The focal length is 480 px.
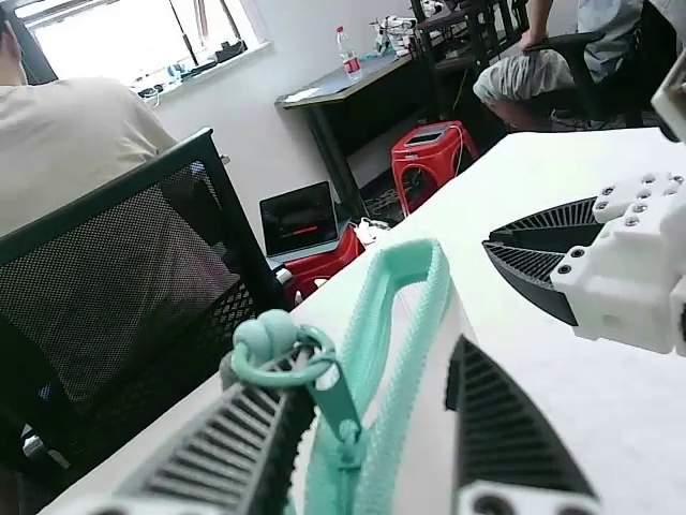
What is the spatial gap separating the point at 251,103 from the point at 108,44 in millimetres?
680

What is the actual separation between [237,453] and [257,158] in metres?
2.584

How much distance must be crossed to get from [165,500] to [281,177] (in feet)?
8.672

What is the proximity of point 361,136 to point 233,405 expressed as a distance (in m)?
2.683

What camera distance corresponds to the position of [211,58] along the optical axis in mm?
2399

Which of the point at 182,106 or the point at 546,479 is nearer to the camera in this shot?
the point at 546,479

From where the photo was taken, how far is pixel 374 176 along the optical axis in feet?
9.199

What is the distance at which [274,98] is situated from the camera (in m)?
2.548

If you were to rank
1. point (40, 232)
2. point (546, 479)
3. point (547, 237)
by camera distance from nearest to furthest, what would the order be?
point (546, 479)
point (547, 237)
point (40, 232)

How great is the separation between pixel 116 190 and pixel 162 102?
1.716 m

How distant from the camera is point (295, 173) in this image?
2688 mm

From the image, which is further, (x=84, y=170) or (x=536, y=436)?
(x=84, y=170)

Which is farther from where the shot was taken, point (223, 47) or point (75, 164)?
point (223, 47)

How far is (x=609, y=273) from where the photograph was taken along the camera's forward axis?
20.4cm

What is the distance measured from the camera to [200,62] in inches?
93.74

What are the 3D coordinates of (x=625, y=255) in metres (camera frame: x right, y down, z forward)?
(0.115, -0.001, 0.197)

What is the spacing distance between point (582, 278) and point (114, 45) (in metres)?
2.494

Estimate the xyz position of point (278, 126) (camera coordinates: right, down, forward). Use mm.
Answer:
(-346, -710, 2589)

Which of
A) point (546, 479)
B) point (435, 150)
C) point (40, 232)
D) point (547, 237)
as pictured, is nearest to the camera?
point (546, 479)

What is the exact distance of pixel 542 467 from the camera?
0.086 m

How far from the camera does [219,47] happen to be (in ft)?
7.885

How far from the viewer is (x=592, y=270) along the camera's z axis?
21.0 cm

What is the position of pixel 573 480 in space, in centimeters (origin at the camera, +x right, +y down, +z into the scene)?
(4.0, 3.8, 8.3)
